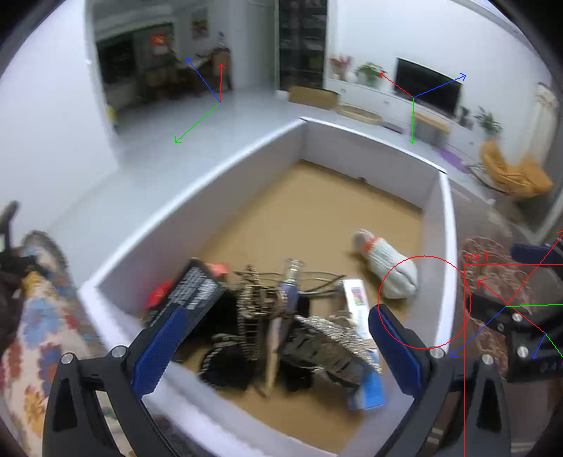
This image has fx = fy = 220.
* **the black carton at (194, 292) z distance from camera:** 0.2 meters
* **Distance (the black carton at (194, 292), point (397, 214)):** 0.4 meters
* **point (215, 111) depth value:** 2.6 meters
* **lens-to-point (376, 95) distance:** 2.1 meters
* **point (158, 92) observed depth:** 3.2 meters
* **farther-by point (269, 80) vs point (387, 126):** 1.3 meters
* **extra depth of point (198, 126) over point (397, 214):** 1.9 meters
